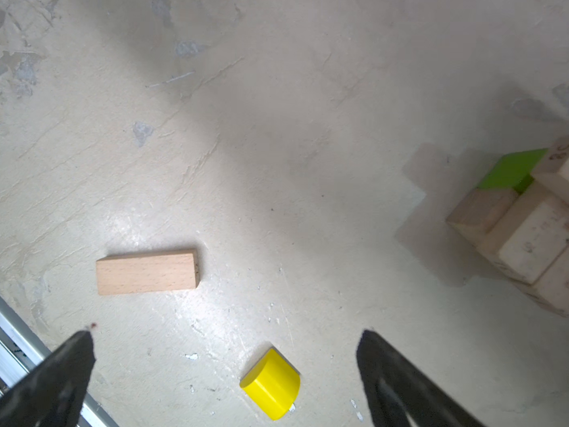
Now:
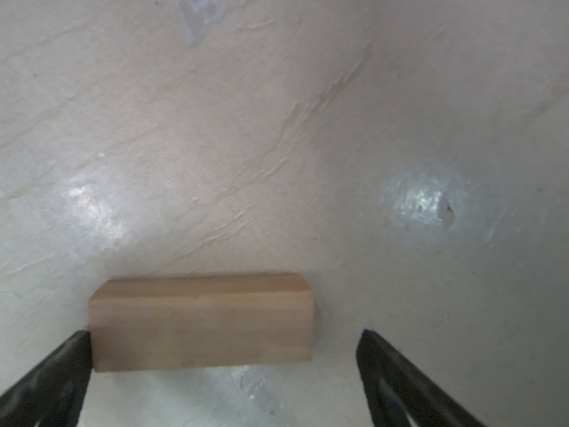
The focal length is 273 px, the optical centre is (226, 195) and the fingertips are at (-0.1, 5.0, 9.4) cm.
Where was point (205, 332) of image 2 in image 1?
[145, 274]
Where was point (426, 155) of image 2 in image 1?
[256, 183]
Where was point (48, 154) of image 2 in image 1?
[82, 200]
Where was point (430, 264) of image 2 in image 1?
[267, 240]
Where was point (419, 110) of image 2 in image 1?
[248, 162]
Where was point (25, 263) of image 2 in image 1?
[73, 250]
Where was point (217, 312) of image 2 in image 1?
[150, 264]
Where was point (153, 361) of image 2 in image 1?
[123, 289]
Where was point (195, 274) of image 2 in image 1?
[147, 250]
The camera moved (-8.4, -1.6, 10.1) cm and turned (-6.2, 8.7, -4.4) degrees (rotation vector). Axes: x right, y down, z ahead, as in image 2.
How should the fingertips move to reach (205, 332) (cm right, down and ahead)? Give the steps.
Same point in image 1: (145, 274)
Lens distortion: small
Corrected for the turn = (145, 274) rotated by (6.2, -8.7, 4.4) degrees = (95, 238)
Shift in x = 95 - 205 = -110 px
Pixels from centre = 95 - 226 = -131 px
Depth = (focal length × move right - pixels from centre × move ahead) / shift = (273 × (-8.4) - (-131) × 10.1) / (-110) = (-2293.2 - (-1323.1)) / (-110) = -970.1 / (-110) = 8.8 cm
Right of the camera ≈ -0.7 cm
Down from the camera ≈ 4.2 cm
From the fingertips = (right, down, depth) - fingertips = (-0.7, 4.2, 8.8) - (-0.1, 5.0, 9.4) = (-0.6, -0.8, -0.6) cm
Between the fingers? maybe
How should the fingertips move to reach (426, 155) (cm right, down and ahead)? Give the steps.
Same point in image 1: (256, 183)
Lens distortion: small
Corrected for the turn = (256, 183) rotated by (6.2, -8.7, 4.4) degrees = (216, 154)
Shift in x = 216 - 426 = -210 px
Pixels from centre = 216 - 226 = -10 px
Depth = (focal length × move right - pixels from centre × move ahead) / shift = (273 × (-8.4) - (-10) × 10.1) / (-210) = (-2293.2 - (-101)) / (-210) = -2192.2 / (-210) = 10.4 cm
Right of the camera = (x - centre x) × depth / focal length = (426 - 226) × 10.4 / 273 = 7.6 cm
Down from the camera = (y - centre y) × depth / focal length = (155 - 195) × 10.4 / 273 = -1.5 cm
From the fingertips = (right, down, depth) - fingertips = (7.6, -1.5, 10.4) - (-0.1, 5.0, 9.4) = (7.7, -6.5, 1.0) cm
Between the fingers? no
